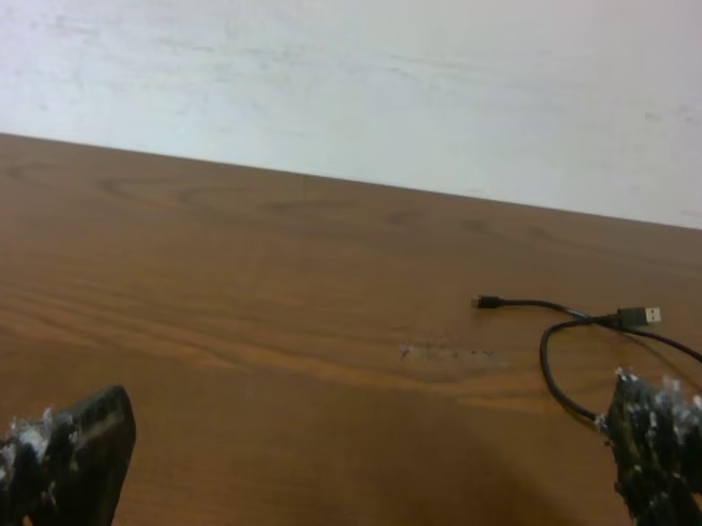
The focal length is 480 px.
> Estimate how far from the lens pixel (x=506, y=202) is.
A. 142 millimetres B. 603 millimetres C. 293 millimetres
B. 603 millimetres
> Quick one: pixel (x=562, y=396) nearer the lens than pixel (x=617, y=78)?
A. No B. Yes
B. Yes
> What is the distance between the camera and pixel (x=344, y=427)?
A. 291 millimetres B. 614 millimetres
A. 291 millimetres
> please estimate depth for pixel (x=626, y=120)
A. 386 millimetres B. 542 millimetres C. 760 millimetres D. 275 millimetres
B. 542 millimetres
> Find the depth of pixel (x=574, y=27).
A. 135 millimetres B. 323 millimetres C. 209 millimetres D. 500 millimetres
D. 500 millimetres
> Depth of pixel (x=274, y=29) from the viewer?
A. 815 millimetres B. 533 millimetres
B. 533 millimetres
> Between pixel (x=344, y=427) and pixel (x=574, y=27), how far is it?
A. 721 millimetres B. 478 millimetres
B. 478 millimetres
